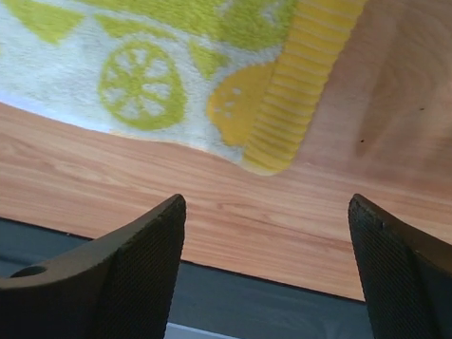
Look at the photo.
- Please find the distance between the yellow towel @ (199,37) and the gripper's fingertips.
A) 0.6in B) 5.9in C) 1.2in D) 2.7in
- D
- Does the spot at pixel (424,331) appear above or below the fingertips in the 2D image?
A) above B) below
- B
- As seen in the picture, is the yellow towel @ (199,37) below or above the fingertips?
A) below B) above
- B
